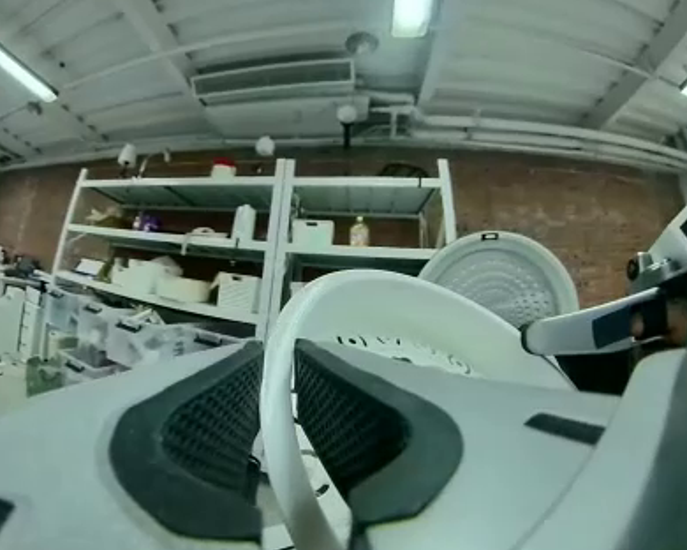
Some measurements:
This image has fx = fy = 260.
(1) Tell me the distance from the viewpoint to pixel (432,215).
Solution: 2.09 meters.
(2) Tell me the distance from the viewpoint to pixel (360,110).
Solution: 1.77 meters.
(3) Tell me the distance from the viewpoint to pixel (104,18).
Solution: 0.80 meters.
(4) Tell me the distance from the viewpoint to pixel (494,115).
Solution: 2.23 meters.
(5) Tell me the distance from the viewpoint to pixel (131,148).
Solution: 1.61 meters.
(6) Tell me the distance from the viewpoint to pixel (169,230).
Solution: 2.07 meters.
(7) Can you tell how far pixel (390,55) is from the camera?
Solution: 1.56 meters.
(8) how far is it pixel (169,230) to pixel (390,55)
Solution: 2.38 meters.
